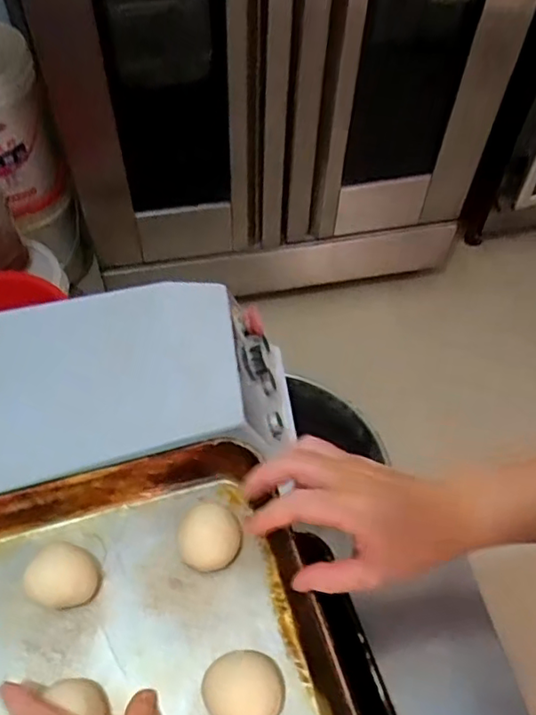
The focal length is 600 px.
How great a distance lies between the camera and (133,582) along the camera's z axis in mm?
465

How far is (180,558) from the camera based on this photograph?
18.67 inches

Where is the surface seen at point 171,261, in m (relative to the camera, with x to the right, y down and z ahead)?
(-0.266, -0.250, 1.650)

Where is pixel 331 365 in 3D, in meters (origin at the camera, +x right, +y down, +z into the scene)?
(0.229, 0.038, 2.246)

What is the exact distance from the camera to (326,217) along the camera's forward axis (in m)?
1.693

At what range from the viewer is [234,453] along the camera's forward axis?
502 mm

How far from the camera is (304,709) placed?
414 mm

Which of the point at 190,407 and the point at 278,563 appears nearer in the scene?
the point at 278,563

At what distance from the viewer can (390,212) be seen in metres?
1.697

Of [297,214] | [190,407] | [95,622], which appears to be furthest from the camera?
[297,214]

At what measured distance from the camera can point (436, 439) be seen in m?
2.417

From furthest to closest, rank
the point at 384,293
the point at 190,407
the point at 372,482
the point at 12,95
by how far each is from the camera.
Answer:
the point at 384,293 > the point at 12,95 > the point at 190,407 > the point at 372,482

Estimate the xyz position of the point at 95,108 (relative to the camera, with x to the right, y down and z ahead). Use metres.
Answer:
(-0.373, -0.524, 1.341)

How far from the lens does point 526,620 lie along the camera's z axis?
1359mm

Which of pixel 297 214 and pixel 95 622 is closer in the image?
pixel 95 622

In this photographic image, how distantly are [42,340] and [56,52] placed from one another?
789 millimetres

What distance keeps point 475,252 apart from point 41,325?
5.192ft

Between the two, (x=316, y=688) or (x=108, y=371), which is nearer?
(x=316, y=688)

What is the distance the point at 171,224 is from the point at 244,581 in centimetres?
123.5

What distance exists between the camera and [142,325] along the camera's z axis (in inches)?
27.86

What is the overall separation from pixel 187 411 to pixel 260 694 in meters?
0.344

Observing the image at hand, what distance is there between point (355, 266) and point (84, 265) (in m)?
0.829
